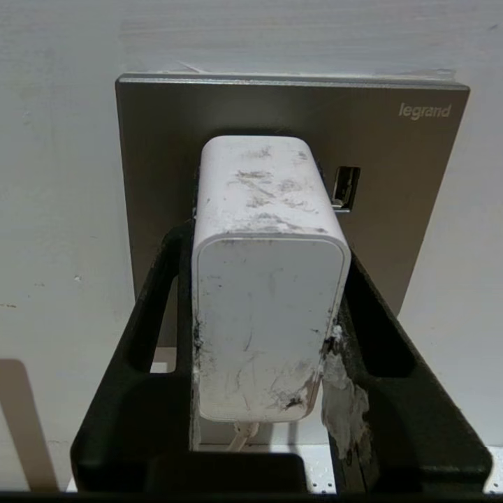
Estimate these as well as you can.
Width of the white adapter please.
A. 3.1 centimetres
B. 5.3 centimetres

A

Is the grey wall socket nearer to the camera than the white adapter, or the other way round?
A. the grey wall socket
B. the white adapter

B

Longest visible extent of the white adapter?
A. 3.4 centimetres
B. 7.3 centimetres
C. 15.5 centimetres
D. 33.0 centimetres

B

